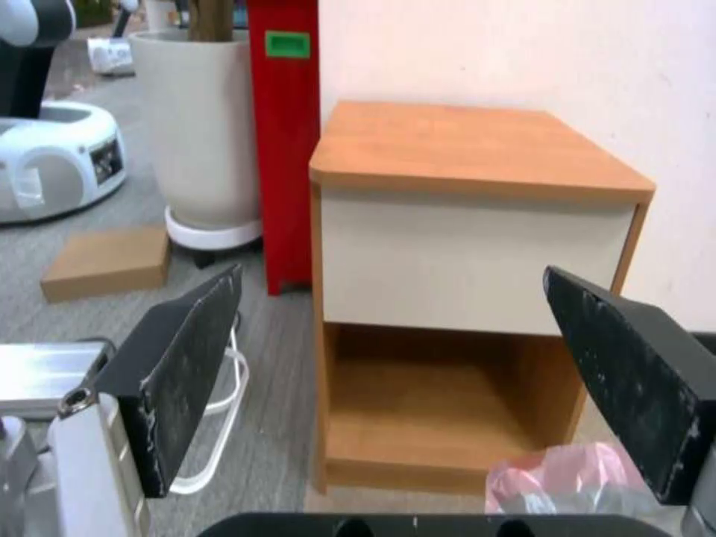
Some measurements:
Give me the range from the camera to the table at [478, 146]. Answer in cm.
about 48.9 centimetres
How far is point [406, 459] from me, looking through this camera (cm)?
about 60.0 centimetres
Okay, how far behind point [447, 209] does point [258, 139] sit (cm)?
about 45.0 centimetres
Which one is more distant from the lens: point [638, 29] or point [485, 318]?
point [638, 29]
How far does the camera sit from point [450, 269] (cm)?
about 45.0 centimetres
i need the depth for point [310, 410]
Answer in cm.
about 74.8 centimetres
